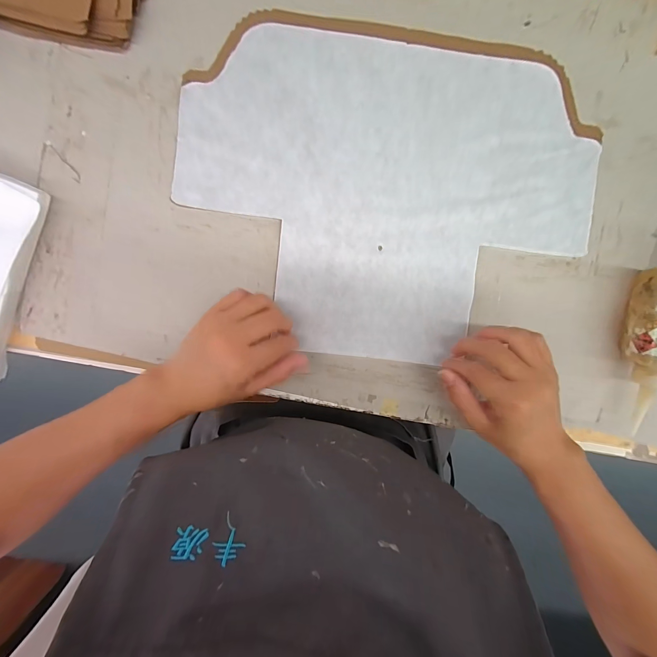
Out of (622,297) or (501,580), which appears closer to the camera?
(501,580)

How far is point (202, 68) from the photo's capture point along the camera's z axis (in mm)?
291

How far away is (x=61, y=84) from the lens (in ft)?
0.94

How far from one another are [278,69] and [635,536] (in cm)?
52.2

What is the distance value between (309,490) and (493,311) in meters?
0.26

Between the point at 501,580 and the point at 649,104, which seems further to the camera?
the point at 649,104

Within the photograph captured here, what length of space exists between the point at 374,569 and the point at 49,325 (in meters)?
0.37

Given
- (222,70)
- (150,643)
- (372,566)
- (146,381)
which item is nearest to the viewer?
(150,643)

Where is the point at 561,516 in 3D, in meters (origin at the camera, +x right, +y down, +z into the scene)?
(0.208, 0.168, 0.273)

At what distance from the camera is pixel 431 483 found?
0.826 feet

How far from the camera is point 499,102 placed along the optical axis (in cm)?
30.1

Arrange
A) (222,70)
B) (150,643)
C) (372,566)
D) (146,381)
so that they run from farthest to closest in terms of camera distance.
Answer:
(222,70) → (146,381) → (372,566) → (150,643)

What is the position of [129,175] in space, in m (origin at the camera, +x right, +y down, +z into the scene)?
(-0.196, -0.151, 0.301)

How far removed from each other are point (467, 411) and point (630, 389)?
0.20 m

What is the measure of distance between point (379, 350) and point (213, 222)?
0.22 meters

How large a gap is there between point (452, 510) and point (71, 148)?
0.47m

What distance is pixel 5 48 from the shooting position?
280 mm

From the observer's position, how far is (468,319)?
32.3 centimetres

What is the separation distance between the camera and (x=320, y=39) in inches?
11.33

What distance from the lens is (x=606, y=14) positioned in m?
0.29

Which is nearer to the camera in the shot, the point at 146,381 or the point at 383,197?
the point at 146,381

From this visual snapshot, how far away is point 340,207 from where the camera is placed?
309 mm

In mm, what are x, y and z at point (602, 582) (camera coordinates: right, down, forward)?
(231, 214, 256)
